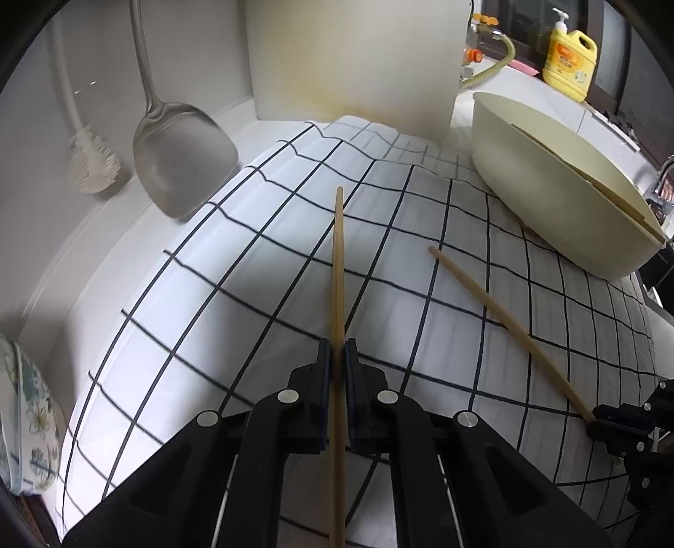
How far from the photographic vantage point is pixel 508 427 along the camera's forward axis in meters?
0.10

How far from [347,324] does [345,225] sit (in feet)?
0.25

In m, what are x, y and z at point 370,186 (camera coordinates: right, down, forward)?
(0.029, -0.082, 0.211)

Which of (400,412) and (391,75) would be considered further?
(391,75)

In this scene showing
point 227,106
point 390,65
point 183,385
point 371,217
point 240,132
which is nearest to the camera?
point 183,385

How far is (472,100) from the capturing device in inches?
17.30

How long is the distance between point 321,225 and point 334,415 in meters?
0.12

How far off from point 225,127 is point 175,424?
339 mm

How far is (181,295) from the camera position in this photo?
0.13 meters

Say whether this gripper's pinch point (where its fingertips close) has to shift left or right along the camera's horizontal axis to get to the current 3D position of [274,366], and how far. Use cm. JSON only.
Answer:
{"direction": "left", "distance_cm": 3.1}

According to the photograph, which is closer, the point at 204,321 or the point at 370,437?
the point at 370,437

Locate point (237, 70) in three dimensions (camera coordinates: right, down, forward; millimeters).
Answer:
(-137, -292, 248)

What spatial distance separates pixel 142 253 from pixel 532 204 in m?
0.33

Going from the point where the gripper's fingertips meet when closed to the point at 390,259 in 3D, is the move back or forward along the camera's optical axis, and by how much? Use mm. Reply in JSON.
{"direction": "forward", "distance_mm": 34}

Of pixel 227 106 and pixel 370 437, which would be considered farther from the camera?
pixel 227 106

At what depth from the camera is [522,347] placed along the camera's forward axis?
0.13 metres

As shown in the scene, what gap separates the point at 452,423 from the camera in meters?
0.07

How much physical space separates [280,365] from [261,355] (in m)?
0.01

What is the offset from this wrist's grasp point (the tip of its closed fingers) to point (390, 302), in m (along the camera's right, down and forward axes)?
(0.031, -0.023, 0.016)

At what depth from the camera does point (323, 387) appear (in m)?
0.09

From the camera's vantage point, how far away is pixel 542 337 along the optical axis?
0.13m

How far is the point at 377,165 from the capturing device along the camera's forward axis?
0.23 metres

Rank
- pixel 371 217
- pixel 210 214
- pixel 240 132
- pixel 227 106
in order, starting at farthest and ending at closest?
pixel 240 132, pixel 227 106, pixel 371 217, pixel 210 214

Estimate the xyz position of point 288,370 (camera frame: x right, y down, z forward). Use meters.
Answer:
(-0.025, 0.045, 0.124)

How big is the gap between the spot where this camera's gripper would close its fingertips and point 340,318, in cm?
1.7

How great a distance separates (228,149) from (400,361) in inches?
8.55

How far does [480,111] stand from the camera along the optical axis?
0.582 feet
